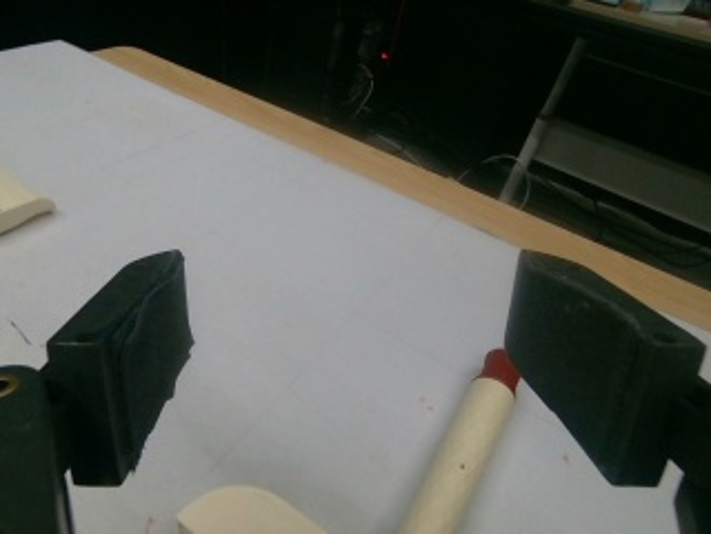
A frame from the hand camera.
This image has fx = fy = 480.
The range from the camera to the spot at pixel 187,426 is 0.7ft.
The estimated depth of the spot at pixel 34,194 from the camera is 1.1ft.
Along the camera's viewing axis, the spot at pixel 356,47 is 5.9ft out.
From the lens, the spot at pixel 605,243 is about 5.8ft away.
